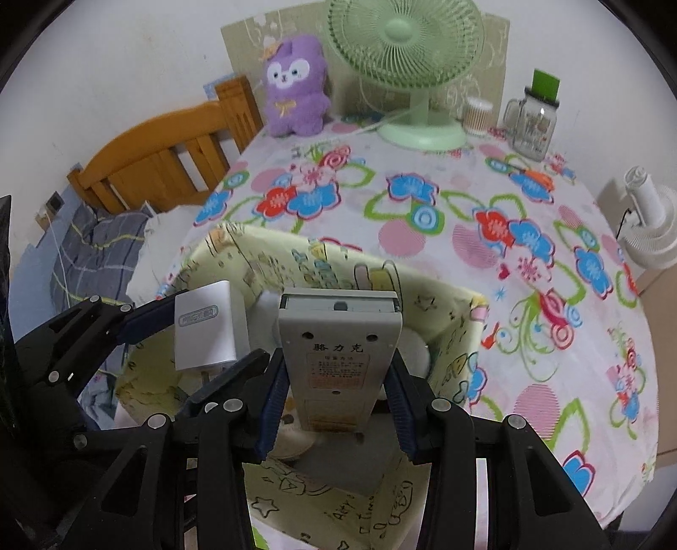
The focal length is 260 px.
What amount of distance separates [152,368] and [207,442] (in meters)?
0.135

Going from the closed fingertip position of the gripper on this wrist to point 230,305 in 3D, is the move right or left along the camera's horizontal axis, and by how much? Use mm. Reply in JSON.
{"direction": "left", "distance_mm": 56}

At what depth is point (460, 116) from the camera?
422 millimetres

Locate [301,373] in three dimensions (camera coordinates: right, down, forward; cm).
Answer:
(-1.6, 3.8, 11.4)

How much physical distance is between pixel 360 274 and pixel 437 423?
0.334ft

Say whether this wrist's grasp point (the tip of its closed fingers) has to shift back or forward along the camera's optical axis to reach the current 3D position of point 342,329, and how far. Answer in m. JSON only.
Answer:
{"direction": "back", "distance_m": 0.030}

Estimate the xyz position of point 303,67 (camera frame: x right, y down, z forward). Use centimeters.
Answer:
(-6.0, -41.1, 34.7)

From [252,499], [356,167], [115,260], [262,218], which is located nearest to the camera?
[252,499]

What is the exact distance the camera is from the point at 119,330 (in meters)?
0.105

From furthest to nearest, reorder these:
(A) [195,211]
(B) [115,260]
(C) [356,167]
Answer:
(B) [115,260] > (A) [195,211] > (C) [356,167]

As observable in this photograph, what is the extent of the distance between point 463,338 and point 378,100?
21.64 inches

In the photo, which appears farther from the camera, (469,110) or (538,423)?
(469,110)

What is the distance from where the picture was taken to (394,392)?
9.8 cm

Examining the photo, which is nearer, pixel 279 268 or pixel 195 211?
pixel 279 268

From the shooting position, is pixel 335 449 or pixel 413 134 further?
pixel 413 134

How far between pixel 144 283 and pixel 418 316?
1.587 ft

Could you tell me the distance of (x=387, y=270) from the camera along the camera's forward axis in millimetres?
147

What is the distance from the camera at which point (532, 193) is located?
30.3 cm

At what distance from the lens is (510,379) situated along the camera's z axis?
18.6 centimetres

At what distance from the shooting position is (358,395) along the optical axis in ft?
0.413

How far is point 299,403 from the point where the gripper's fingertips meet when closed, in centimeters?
3.4

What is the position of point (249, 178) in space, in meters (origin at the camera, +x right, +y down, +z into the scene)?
(-0.147, -0.187, 0.392)

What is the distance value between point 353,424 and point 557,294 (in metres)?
0.259

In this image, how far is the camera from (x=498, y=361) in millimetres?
197

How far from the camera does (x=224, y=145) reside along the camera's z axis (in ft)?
1.916

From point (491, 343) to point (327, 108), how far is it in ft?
1.574

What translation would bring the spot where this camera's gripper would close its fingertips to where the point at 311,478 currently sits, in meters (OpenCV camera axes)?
(-0.018, 0.091, 0.013)
